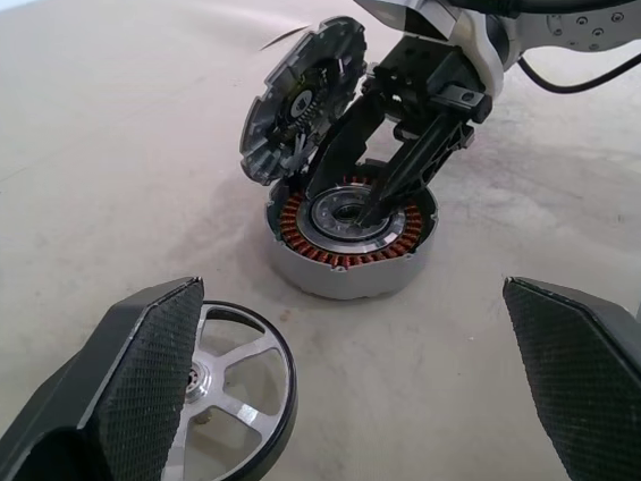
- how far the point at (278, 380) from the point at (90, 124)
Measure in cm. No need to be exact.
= 29
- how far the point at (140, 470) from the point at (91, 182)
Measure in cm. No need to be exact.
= 29
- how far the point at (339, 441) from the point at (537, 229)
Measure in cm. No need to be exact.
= 18
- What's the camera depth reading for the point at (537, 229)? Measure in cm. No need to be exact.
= 28
